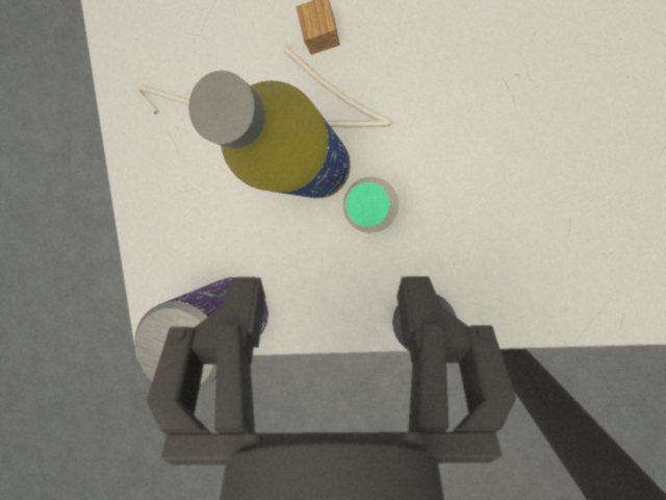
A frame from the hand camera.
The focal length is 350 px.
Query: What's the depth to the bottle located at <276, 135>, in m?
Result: 0.175 metres
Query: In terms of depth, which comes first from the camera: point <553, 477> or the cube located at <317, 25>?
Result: the cube located at <317, 25>
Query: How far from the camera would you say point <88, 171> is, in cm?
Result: 125.2 centimetres
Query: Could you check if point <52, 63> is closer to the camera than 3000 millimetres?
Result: yep
